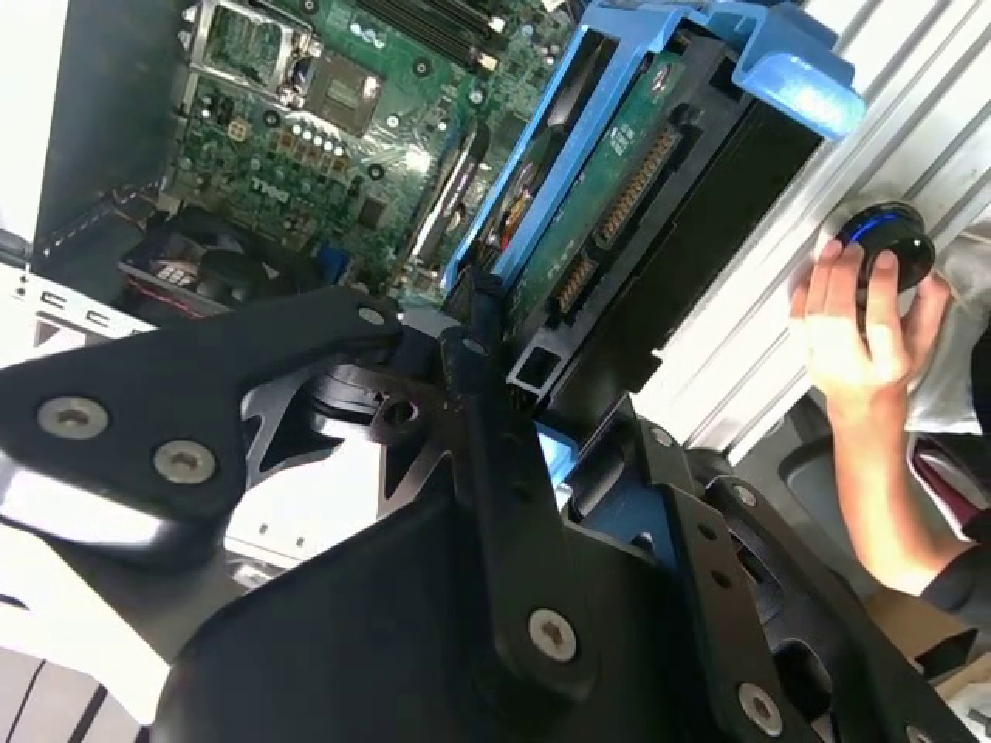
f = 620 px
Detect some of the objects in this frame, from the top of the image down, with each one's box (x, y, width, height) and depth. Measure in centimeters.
1. green motherboard: [167, 0, 406, 297]; 42.1 cm
2. green motherboard: [508, 53, 175, 281]; 11.1 cm

